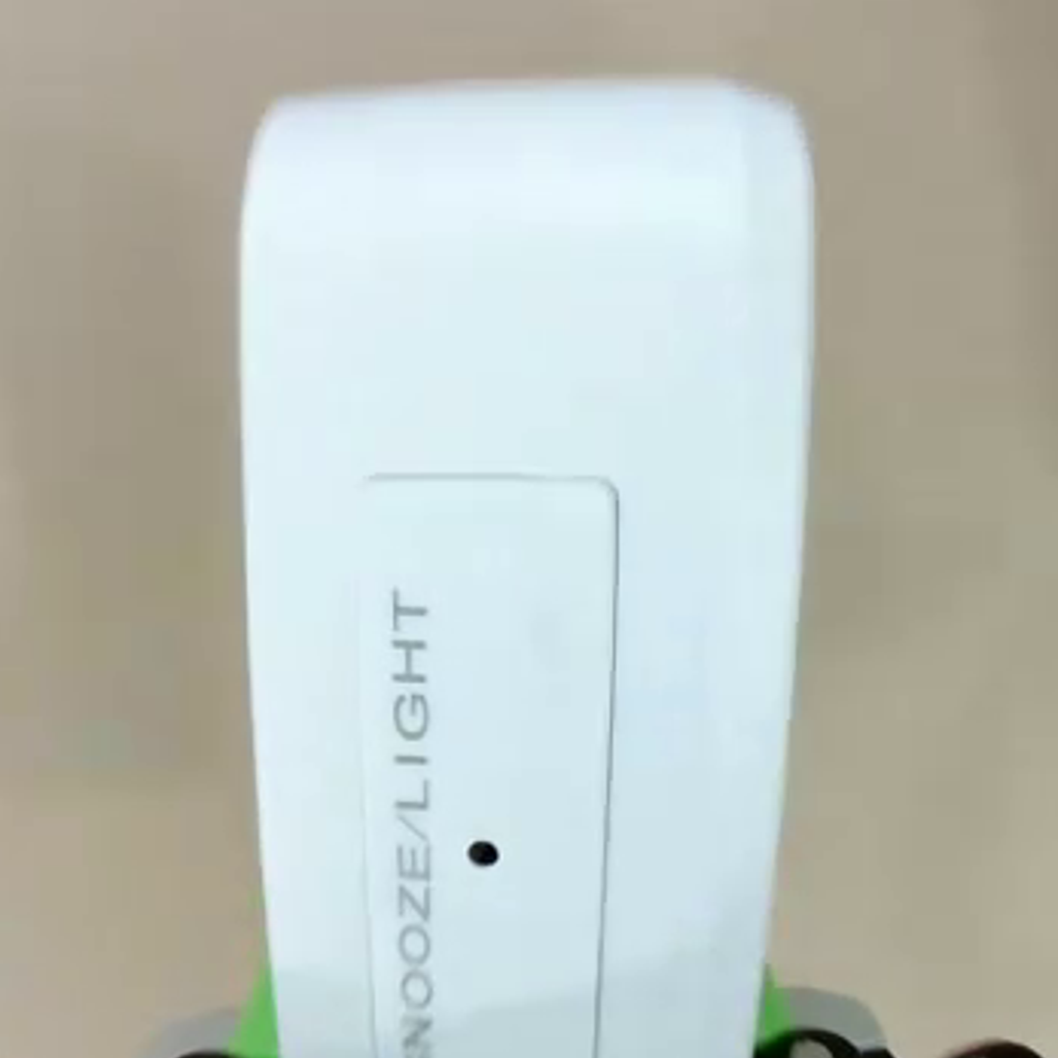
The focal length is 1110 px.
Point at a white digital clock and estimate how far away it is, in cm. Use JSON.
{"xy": [525, 288], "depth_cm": 8.3}
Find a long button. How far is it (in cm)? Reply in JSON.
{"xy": [492, 806], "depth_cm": 9.4}
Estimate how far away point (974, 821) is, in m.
0.268
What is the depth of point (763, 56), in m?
0.222
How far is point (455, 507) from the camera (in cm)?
8.7
